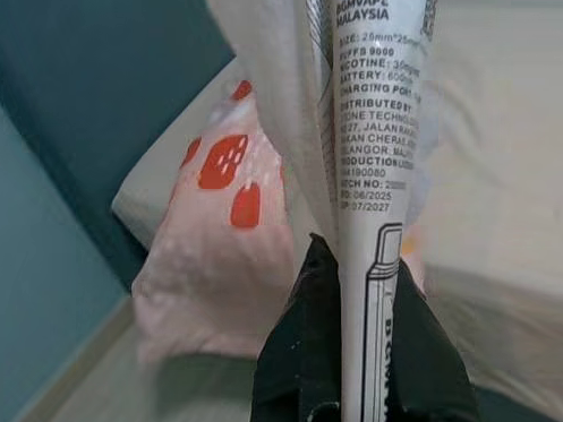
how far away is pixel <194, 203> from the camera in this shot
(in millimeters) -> It's about 604 millimeters away.
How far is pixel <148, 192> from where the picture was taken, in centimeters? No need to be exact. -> The camera is 87 centimeters from pixel <148, 192>.
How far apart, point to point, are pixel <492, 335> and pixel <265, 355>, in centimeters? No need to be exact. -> roughly 62 centimeters
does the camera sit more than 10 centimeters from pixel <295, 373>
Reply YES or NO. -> NO.
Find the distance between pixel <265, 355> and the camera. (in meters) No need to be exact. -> Maybe 0.07 meters.
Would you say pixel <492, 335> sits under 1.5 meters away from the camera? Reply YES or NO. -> YES.
